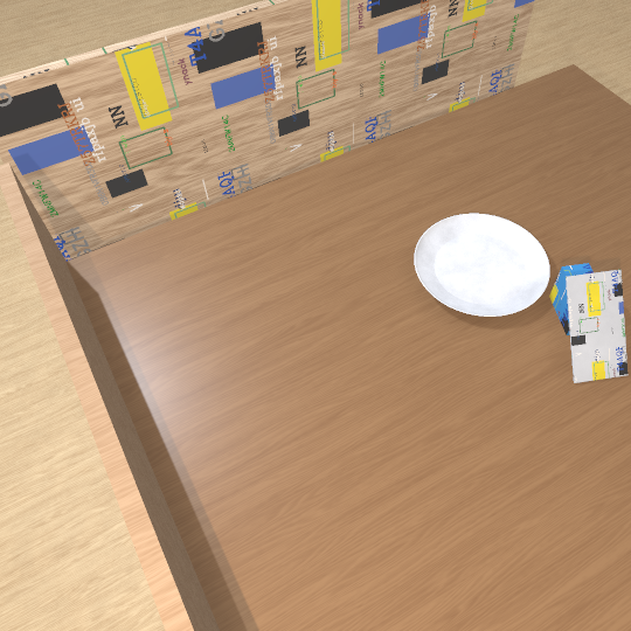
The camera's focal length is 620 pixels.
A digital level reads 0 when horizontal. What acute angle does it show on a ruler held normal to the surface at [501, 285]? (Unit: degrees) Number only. 90
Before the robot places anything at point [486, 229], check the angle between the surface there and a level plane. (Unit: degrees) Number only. 20
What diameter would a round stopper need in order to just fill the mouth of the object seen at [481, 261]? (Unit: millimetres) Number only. 205
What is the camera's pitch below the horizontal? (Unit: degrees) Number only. 54
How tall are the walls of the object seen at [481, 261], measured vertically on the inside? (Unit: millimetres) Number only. 15
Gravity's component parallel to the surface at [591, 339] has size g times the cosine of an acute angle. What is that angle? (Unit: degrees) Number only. 47
